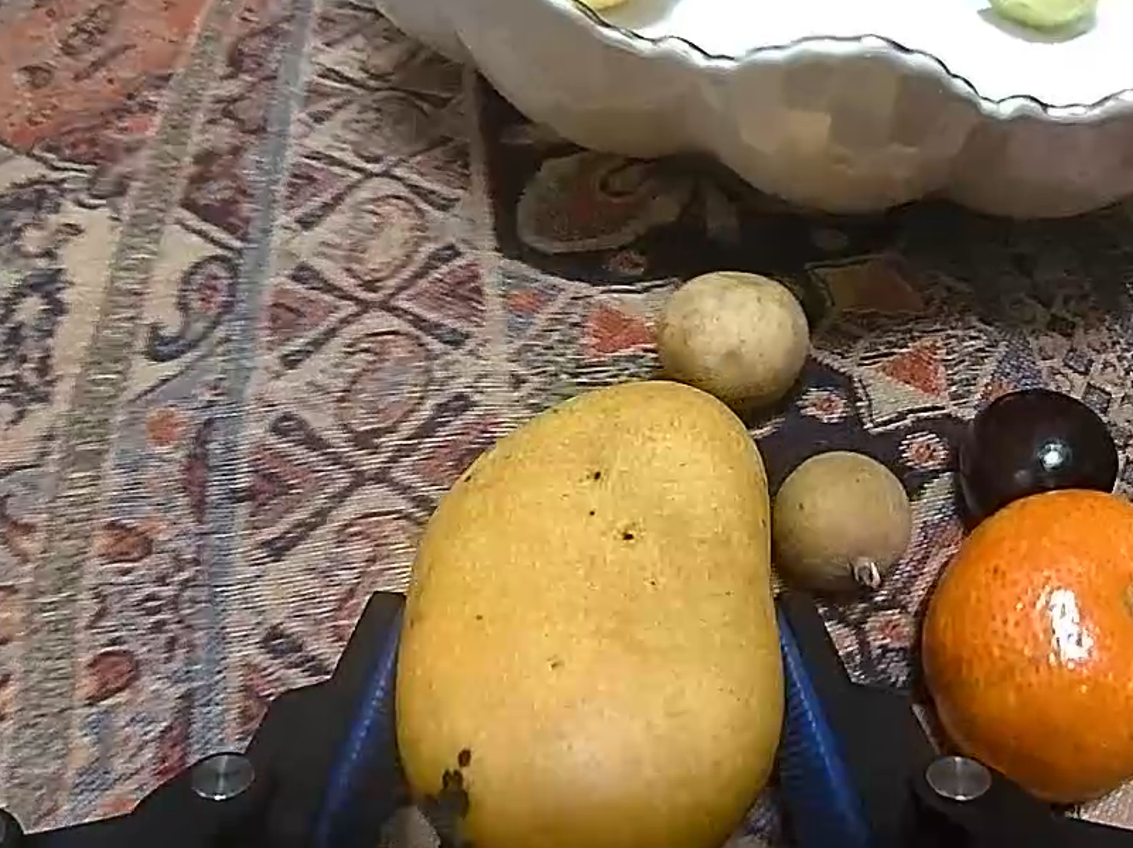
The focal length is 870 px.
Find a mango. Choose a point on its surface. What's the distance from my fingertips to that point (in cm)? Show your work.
Where the fingertips would meet: pixel (586, 619), depth ~ 13.1 cm
Mango: pixel (586, 698), depth ~ 8.4 cm
Ahead = object depth - fingertip depth = 8.4 - 13.1 = -4.7 cm
Right of the fingertips ~ 0.0 cm
Down from the fingertips ~ -0.4 cm
Total distance = sqrt(ahead**2 + right**2 + down**2) = sqrt((-4.7)**2 + 0.0**2 + (-0.4)**2) = 4.7 cm
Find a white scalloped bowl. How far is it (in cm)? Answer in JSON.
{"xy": [814, 41], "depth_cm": 11.6}
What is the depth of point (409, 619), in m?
0.100
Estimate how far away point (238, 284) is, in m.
0.179
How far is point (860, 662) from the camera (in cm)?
12.9
